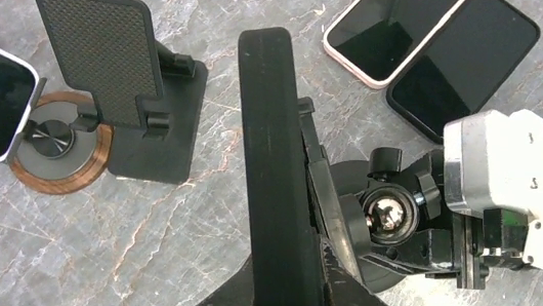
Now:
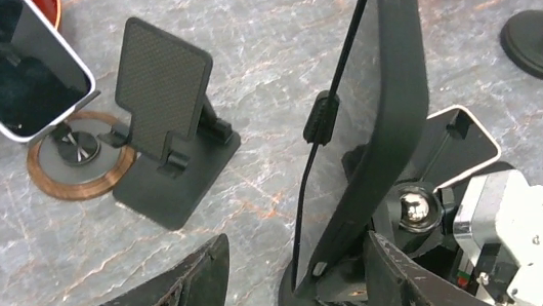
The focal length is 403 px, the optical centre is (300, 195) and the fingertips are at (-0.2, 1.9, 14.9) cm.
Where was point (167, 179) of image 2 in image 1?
[155, 141]
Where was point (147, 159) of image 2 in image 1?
[126, 129]
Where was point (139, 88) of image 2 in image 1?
[86, 63]
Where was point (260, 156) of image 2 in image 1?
[233, 76]
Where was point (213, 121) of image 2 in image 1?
[172, 60]
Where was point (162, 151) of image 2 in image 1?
[138, 117]
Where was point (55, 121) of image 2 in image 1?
[19, 129]
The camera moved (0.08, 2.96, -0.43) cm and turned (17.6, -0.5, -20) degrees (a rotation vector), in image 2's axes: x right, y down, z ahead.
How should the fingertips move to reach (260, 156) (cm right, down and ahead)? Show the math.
Same point in image 1: (233, 76)
Lens distortion: small
With the camera's turn undone = (233, 76) rotated by (-17.6, 0.5, 20) degrees = (261, 187)
Shift in y = 187 − 156 = 31 px
Pixels from centre = 187 − 195 = -8 px
Depth = (focal length × move down − pixels from centre × move ahead) ÷ shift = (403 × 2.96 − (-8) × (-0.43)) ÷ 31 = (1192.88 − 3.44) ÷ 31 = 1189.44 ÷ 31 = 38.4 cm
Right of the camera = (x − centre x) × depth ÷ focal length = (260 − 300) × 38.4 ÷ 403 = -3.8 cm
Down from the camera = (y − centre y) × depth ÷ focal length = (156 − 195) × 38.4 ÷ 403 = -3.7 cm
From the fingertips = (right, down, depth) − fingertips = (-3.8, -3.7, 38.4) − (-0.2, 1.9, 14.9) = (-3.6, -5.6, 23.5) cm
Between the fingers? no
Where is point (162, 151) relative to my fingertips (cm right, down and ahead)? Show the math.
Same point in image 1: (138, 117)
Lens distortion: small
With the camera's turn undone = (138, 117) rotated by (-17.6, 0.5, 20) degrees = (161, 191)
Shift in y = 191 − 151 = 40 px
Pixels from centre = 191 − 195 = -4 px
Depth = (focal length × move down − pixels from centre × move ahead) ÷ shift = (403 × 2.96 − (-4) × (-0.43)) ÷ 40 = (1192.88 − 1.72) ÷ 40 = 1191.16 ÷ 40 = 29.8 cm
Right of the camera = (x − centre x) × depth ÷ focal length = (162 − 300) × 29.8 ÷ 403 = -10.2 cm
Down from the camera = (y − centre y) × depth ÷ focal length = (151 − 195) × 29.8 ÷ 403 = -3.3 cm
From the fingertips = (right, down, depth) − fingertips = (-10.2, -3.3, 29.8) − (-0.2, 1.9, 14.9) = (-10.0, -5.2, 14.9) cm
Between the fingers? no
